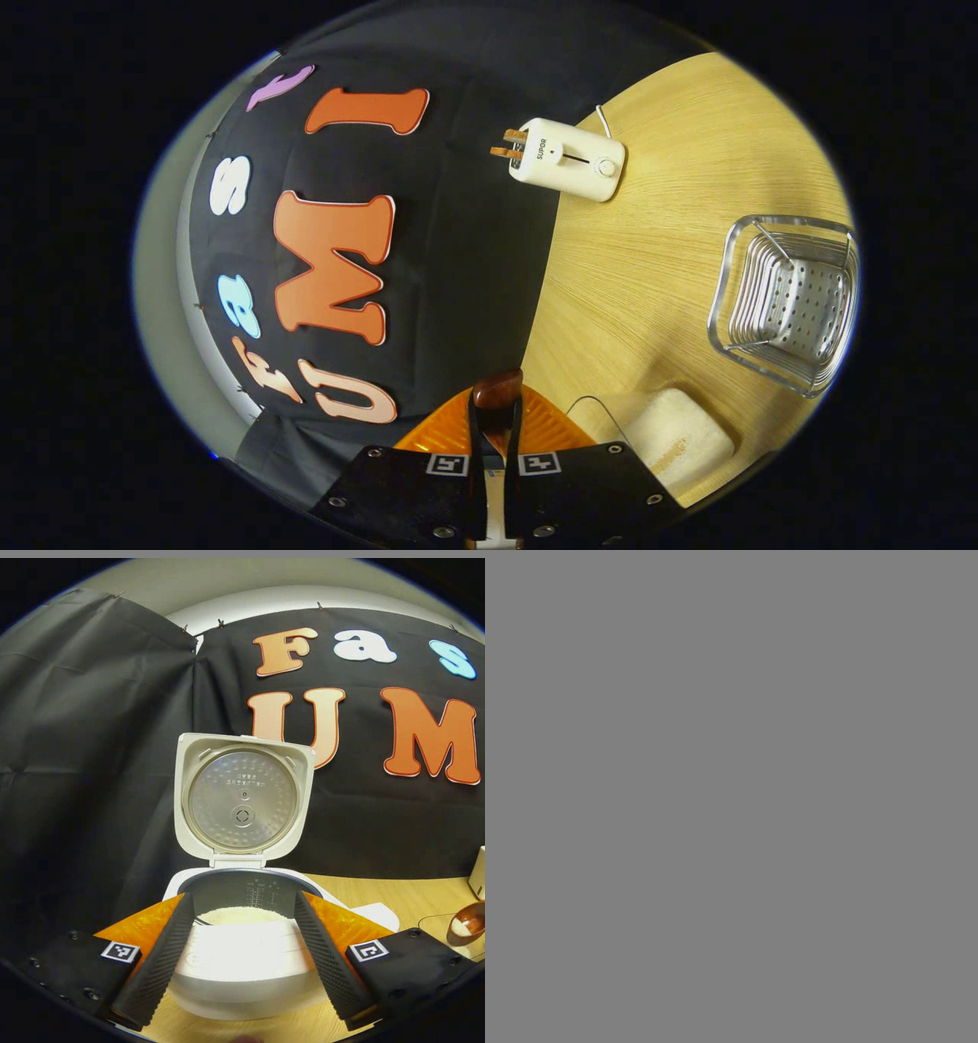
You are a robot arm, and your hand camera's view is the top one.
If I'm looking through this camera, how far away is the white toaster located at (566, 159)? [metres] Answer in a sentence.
From where the picture was taken, the white toaster located at (566, 159) is about 0.293 m away.
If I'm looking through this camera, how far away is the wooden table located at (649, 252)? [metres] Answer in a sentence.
From where the picture was taken, the wooden table located at (649, 252) is about 0.256 m away.
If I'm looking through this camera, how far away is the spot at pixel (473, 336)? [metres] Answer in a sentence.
From where the picture was taken, the spot at pixel (473, 336) is about 0.589 m away.
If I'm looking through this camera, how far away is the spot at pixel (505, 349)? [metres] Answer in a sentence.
From where the picture was taken, the spot at pixel (505, 349) is about 0.623 m away.
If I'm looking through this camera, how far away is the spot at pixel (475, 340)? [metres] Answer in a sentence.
From where the picture was taken, the spot at pixel (475, 340) is about 0.594 m away.
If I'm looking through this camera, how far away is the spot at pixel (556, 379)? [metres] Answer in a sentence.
From where the picture was taken, the spot at pixel (556, 379) is about 0.443 m away.
